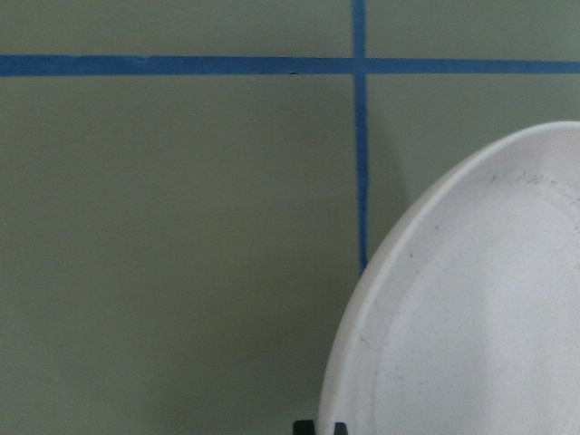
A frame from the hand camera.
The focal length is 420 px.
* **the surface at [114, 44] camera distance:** 8.6 in.
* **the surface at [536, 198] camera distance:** 8.1 in.
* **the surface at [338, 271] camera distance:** 11.3 in.
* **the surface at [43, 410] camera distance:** 8.7 in.
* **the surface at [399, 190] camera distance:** 11.8 in.
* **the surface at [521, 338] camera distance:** 8.3 in.
